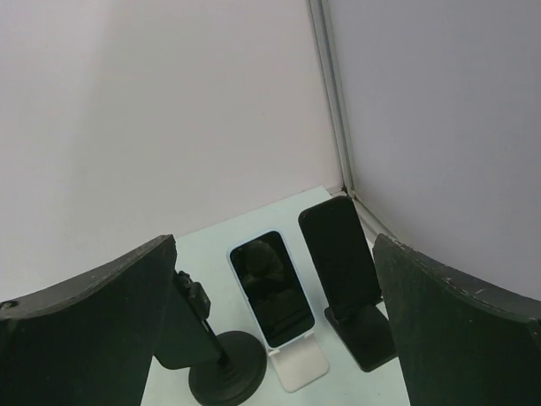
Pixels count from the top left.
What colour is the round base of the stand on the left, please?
It is black.

Which object lies further away from the lens, the spot at 54,264 or the spot seen at 272,287?
spot at 54,264

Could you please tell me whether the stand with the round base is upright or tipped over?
The stand with the round base is upright.

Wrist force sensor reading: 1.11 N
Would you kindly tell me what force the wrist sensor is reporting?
The wrist force sensor is reporting 1.11 N.

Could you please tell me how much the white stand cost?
I'm sorry, but I can't tell the price of the white stand from the photo.

